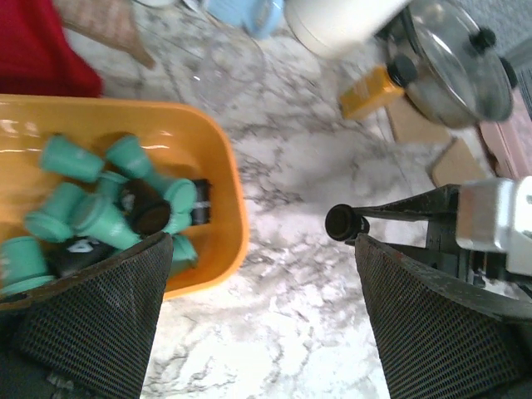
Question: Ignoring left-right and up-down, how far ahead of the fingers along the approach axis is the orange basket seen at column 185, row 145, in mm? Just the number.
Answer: 176

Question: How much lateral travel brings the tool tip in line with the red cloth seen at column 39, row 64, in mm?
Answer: 196 to the left

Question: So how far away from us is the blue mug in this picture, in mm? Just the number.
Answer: 396

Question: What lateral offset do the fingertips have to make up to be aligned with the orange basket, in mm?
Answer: 76 to the left

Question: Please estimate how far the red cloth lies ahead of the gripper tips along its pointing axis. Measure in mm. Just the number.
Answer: 196

